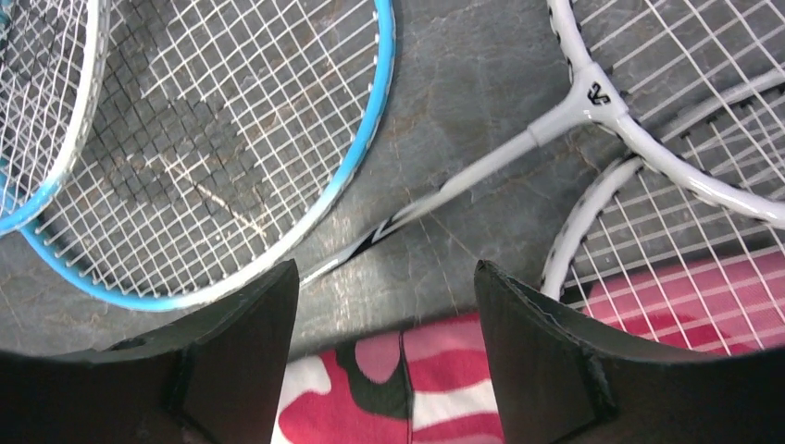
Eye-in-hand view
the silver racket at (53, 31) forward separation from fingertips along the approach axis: 116 mm
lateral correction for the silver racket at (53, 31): Left
